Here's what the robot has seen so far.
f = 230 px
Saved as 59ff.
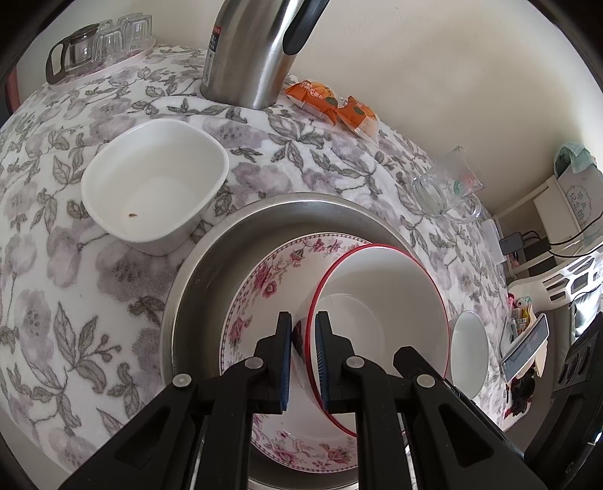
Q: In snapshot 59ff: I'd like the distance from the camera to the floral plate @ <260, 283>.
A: approximately 0.146 m
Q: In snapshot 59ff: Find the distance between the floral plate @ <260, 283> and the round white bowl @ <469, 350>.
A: approximately 0.290 m
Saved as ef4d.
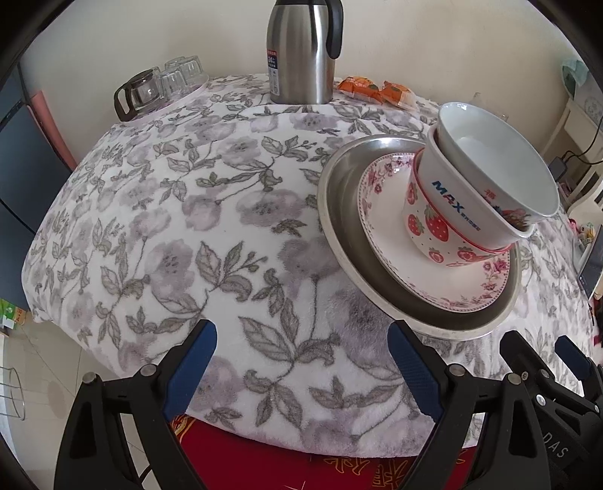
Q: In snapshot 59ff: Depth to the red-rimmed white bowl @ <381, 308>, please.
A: approximately 0.172 m
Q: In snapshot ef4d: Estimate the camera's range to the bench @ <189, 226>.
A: approximately 0.246 m
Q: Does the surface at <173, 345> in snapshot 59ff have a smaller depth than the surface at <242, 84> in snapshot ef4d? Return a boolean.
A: true
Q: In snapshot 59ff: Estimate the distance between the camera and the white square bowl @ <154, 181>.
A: approximately 0.187 m
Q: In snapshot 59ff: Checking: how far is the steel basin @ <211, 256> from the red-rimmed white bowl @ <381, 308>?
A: approximately 0.130 m
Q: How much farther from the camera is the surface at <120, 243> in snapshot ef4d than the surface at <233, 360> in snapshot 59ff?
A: 0.116 m
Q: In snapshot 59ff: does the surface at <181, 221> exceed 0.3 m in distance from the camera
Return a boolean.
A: false
